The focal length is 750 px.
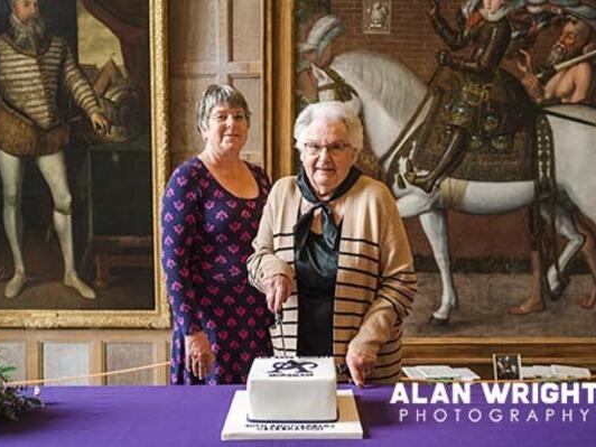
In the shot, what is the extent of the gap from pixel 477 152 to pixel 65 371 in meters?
2.68

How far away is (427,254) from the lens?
14.1 ft

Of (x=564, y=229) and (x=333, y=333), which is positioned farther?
(x=564, y=229)

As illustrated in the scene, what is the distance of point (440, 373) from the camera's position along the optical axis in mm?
4040

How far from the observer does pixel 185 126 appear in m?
4.23

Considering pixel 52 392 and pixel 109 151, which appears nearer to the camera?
pixel 52 392

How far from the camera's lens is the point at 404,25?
164 inches

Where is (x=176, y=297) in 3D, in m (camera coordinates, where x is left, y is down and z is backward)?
(0.45, 0.27, -2.79)

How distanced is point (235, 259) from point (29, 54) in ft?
7.00

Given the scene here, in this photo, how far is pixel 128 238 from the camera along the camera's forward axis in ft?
14.0

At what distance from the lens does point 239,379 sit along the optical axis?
2903mm

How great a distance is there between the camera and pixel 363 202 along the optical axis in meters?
2.37

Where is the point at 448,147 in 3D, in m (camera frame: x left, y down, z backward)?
(-0.85, -0.43, -4.24)

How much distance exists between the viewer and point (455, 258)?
4.27 metres

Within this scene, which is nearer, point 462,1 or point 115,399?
point 115,399

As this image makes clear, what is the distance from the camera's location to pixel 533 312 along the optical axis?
429 cm

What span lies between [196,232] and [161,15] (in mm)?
1759

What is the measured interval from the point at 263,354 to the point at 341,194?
0.86 metres

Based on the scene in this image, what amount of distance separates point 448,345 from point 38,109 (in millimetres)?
2664

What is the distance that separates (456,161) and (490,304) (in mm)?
836

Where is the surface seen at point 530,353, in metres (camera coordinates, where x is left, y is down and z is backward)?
(-1.33, 0.74, -4.28)
